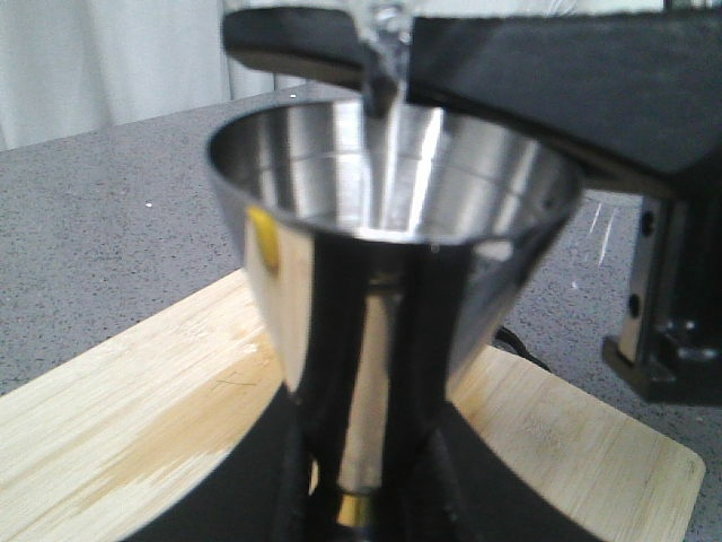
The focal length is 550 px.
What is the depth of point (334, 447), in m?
0.080
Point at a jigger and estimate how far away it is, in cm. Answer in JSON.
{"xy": [392, 248], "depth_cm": 5.6}
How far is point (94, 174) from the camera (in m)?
0.496
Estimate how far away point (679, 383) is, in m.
0.090
